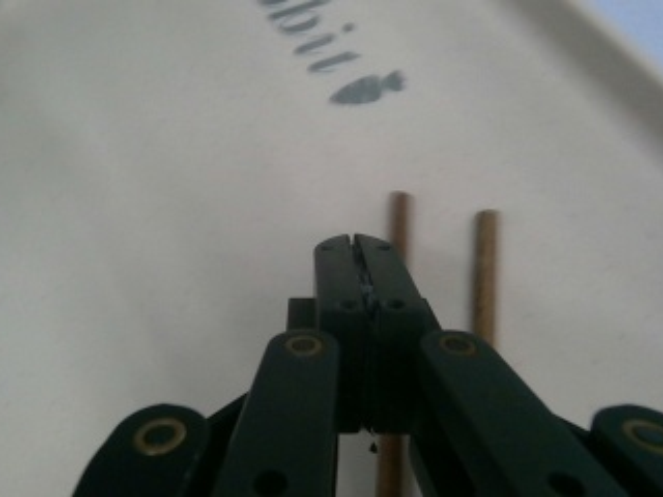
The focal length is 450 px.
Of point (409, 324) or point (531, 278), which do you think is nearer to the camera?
point (409, 324)

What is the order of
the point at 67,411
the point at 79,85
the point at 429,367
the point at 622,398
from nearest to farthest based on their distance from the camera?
1. the point at 429,367
2. the point at 622,398
3. the point at 67,411
4. the point at 79,85

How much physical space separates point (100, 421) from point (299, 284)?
67 mm

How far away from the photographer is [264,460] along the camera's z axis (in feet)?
0.162

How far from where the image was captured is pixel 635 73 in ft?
0.352

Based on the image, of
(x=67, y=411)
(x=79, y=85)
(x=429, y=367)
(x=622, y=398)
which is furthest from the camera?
(x=79, y=85)

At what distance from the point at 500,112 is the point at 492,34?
23mm

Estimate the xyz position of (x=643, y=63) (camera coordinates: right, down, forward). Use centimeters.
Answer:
(7.2, -4.3, 10.6)

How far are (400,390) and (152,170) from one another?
0.322 ft

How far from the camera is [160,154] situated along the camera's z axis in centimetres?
13.4

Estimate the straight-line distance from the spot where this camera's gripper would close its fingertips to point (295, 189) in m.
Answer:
0.029

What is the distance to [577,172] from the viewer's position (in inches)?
4.28

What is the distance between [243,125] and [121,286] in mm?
59

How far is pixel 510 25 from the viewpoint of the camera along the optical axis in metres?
0.120

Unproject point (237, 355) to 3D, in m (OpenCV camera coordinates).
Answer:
(-0.025, 0.028, 0.117)

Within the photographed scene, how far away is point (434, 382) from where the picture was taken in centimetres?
6.7

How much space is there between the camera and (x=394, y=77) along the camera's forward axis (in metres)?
0.123

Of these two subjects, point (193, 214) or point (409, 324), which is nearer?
point (409, 324)

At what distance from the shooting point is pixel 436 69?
0.121 metres

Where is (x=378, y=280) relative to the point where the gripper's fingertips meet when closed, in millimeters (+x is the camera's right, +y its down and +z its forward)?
(4, 0, -29)

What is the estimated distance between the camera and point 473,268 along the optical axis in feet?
0.359

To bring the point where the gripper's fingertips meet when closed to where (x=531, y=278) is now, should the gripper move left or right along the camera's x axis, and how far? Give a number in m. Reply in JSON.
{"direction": "right", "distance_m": 0.042}

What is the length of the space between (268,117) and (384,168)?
0.124 ft

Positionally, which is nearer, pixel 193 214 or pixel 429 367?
pixel 429 367

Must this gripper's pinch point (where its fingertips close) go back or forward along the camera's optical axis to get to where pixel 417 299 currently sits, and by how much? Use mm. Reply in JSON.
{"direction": "back", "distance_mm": 34}

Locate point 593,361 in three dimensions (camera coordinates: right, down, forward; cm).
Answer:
(5.7, 2.5, 10.0)

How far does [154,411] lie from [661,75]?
124 millimetres
